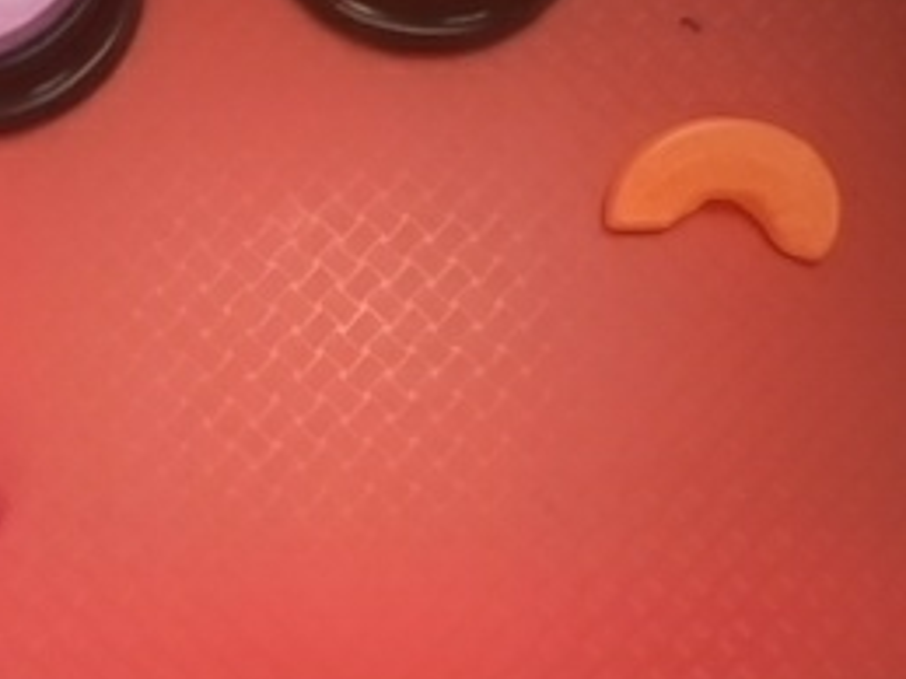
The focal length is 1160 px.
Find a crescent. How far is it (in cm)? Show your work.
Location: (729, 187)
Edge pixels: (622, 166), (840, 200)
Size in pixels = √((840 − 622)² + (200 − 166)²) = 221 px
Physical size ≈ 5.9 cm
Distance from the camera = focal length × physical size ÷ size in pixels = 1160 × 5.9 ÷ 221 = 31.0 cm
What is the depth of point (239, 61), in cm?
30.3
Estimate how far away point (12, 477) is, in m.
0.294
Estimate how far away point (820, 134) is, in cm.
30.6
